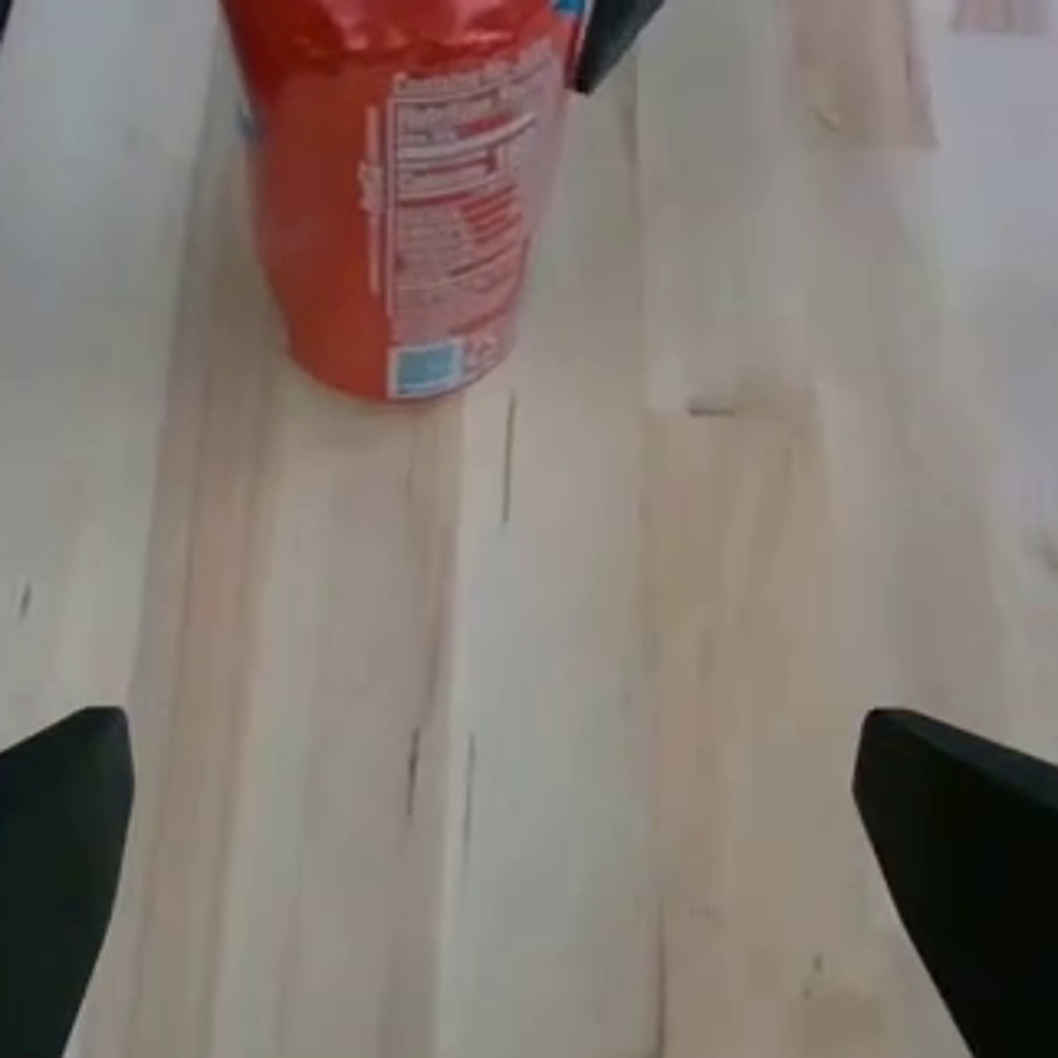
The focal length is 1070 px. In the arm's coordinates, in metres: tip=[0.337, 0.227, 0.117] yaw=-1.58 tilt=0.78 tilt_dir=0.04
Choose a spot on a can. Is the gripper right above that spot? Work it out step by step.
Can: pixel (399, 198)
Spot straight below the gripper: (501, 914)
Error right in the picture: about -0.016 m
Error up in the picture: about 0.116 m
Picture right, in the arm's axes = (cos(yaw), sin(yaw)) = (cos(-1.58), sin(-1.58)) = (-0.009, -1.000)
Picture up, in the arm's axes = (-sin(yaw), cos(yaw)) = (1.000, -0.009)
Move = error right * picture right + error up * picture up = -0.016 * (-0.009, -1.000) + 0.116 * (1.000, -0.009) = (0.116, 0.015) m
Target = tip + move = (0.337, 0.227) + (0.116, 0.015) = (0.453, 0.242) m
Distance to move = sqrt(0.116^2 + 0.015^2) = 0.117 m
Lined up (within 0.02 m)? 0.117 >= 0.02, so no
